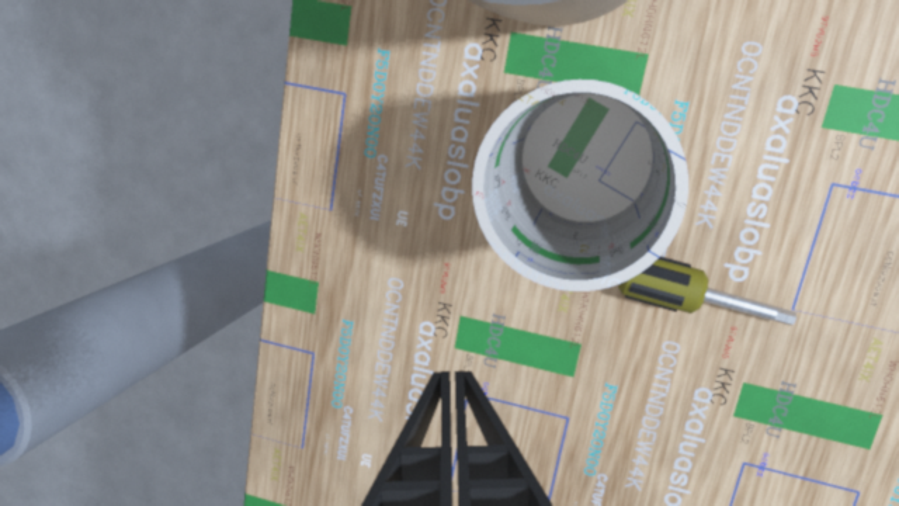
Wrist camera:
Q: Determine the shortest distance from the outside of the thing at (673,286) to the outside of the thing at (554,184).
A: ~0.016 m
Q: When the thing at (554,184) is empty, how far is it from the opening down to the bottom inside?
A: ~0.111 m
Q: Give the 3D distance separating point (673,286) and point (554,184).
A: ~0.082 m
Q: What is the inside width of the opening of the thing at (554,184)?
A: ~0.072 m
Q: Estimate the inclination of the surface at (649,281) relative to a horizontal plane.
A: ~8°
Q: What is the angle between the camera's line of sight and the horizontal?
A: ~71°
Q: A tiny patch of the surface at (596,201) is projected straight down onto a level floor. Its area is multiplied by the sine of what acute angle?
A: ~90°
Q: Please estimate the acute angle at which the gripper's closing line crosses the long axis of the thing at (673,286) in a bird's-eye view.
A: ~15°
